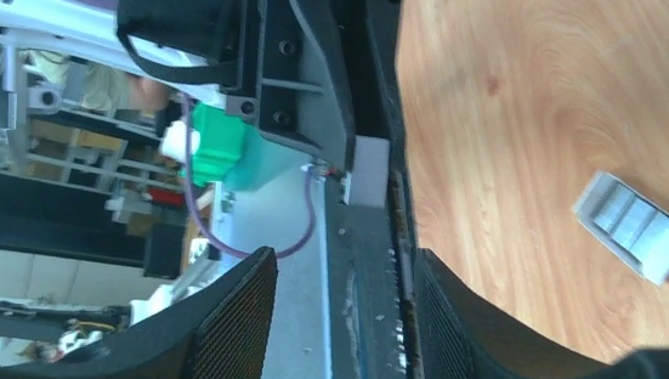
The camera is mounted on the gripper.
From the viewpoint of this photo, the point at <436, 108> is four hundred sixty-six millimetres away.
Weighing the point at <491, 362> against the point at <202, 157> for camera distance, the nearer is the point at <491, 362>.
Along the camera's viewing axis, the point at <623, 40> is three hundred six millimetres out.
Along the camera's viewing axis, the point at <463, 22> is four hundred fifty-six millimetres out.
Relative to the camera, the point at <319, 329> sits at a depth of five hundred sixty-two millimetres.
